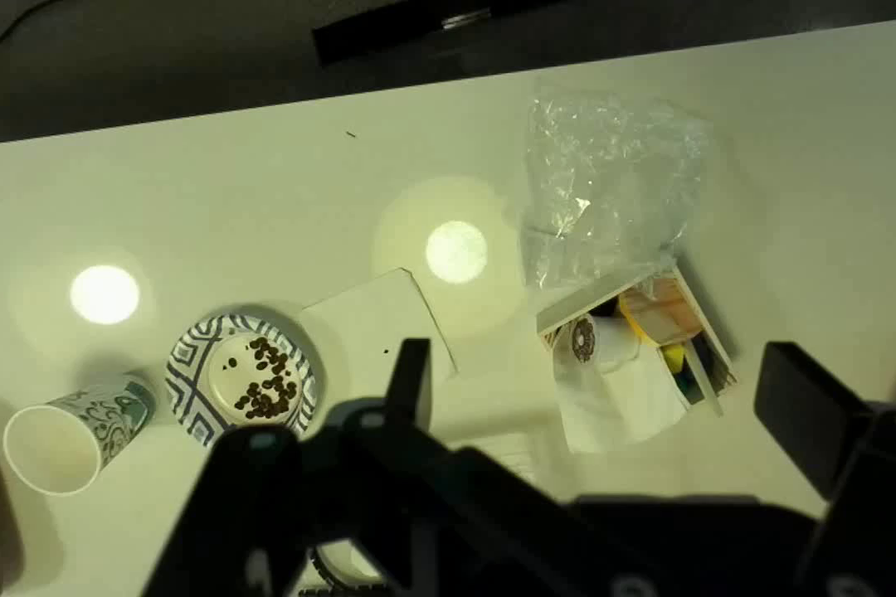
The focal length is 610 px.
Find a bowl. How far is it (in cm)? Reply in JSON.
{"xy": [193, 365], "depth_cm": 61.3}
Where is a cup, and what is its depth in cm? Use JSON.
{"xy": [114, 419], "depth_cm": 56.4}
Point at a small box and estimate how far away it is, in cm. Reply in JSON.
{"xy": [557, 313], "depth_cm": 54.2}
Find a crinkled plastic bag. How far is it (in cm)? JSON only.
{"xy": [616, 182], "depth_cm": 53.8}
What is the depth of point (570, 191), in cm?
55.2
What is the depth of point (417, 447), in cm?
10.7
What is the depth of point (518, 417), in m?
0.621
